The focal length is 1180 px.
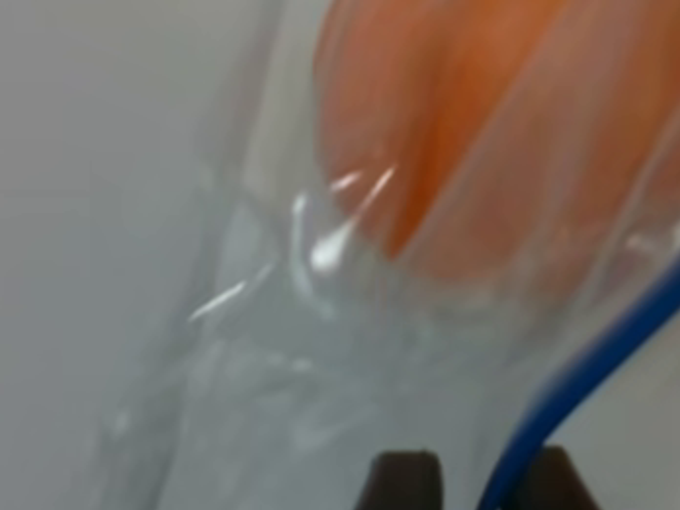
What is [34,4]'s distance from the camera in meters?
0.335

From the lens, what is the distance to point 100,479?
320mm

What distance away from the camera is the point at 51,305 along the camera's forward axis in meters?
0.308

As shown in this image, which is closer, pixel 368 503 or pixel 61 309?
pixel 368 503

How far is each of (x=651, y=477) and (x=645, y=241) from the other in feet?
0.170

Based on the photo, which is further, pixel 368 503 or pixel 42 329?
pixel 42 329

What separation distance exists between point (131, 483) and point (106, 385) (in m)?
0.026

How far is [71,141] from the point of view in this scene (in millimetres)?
313

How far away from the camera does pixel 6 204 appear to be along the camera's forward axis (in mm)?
310

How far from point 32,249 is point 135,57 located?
0.180 feet

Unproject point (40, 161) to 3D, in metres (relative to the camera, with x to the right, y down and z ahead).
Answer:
(-0.077, -0.024, 0.315)

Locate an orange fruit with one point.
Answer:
(524, 69)

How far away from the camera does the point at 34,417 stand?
12.24 inches

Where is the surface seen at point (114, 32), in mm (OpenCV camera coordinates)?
(-57, -57, 311)

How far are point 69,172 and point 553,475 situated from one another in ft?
0.730

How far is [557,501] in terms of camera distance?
0.347 feet

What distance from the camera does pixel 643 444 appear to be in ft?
0.617
